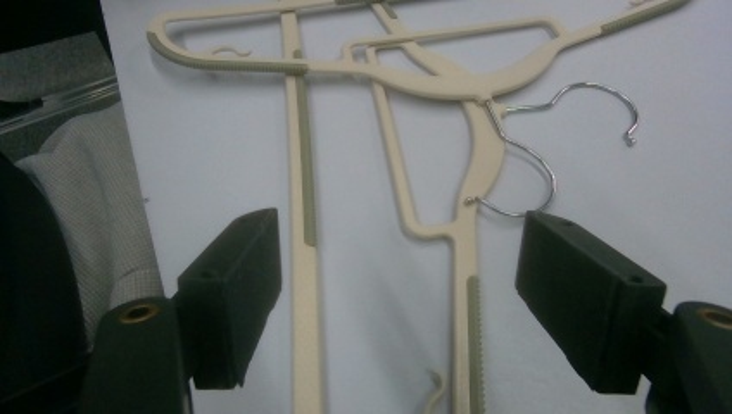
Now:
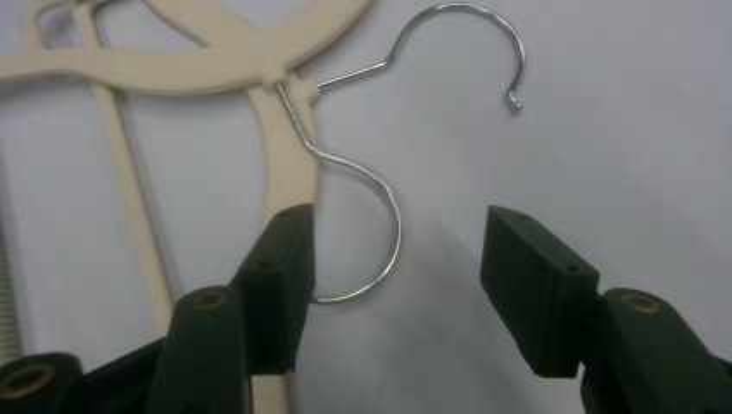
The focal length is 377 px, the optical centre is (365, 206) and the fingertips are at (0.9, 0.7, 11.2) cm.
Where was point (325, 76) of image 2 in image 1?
[511, 105]
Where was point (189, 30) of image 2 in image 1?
[428, 67]
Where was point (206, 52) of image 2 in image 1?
[440, 78]
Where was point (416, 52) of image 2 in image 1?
[568, 104]
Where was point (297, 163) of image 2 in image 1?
[493, 143]
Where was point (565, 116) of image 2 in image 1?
[665, 152]
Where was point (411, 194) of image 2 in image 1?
[561, 174]
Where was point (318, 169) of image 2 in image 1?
[504, 150]
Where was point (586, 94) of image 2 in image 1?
[680, 143]
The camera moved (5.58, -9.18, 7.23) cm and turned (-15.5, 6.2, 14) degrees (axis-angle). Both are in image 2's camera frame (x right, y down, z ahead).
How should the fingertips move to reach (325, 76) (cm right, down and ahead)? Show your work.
Same point in image 1: (511, 105)
Lens distortion: small
With the camera's turn undone = (511, 105) rotated by (15.5, -6.2, -14) degrees = (437, -42)
Parallax in y = -42 - 76 = -118 px
Pixels from centre = -42 - 206 = -248 px
Depth = (focal length * move down - pixels from centre * move ahead) / parallax = (377 * (-9.18) - (-248) * 7.23) / (-118) = (-3460.86 - (-1793.04)) / (-118) = -1667.82 / (-118) = 14.1 cm
Right of the camera = (x - centre x) * depth / focal length = (325 - 365) * 14.1 / 377 = -1.5 cm
Down from the camera = (y - centre y) * depth / focal length = (76 - 206) * 14.1 / 377 = -4.9 cm
Offset = (right, down, depth) - fingertips = (-1.5, -4.9, 14.1) - (0.9, 0.7, 11.2) = (-2.4, -5.6, 2.9) cm
Would the fingertips close on that exact spot? no
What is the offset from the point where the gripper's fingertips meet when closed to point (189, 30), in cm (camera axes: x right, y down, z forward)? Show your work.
Same point in image 1: (428, 67)
Lens distortion: small
With the camera's turn undone = (428, 67) rotated by (15.5, -6.2, -14) degrees = (339, -71)
Parallax in x = 339 - 189 = 150 px
Pixels from centre = 339 - 365 = -26 px
Depth = (focal length * move right - pixels from centre * move ahead) / parallax = (377 * 5.58 - (-26) * 7.23) / 150 = (2103.66 - (-187.98)) / 150 = 2291.64 / 150 = 15.3 cm
Right of the camera: about -7.2 cm
Down from the camera: about -7.3 cm
Offset = (right, down, depth) - fingertips = (-7.2, -7.3, 15.3) - (0.9, 0.7, 11.2) = (-8.1, -8.0, 4.1) cm
Would the fingertips close on that exact spot? no
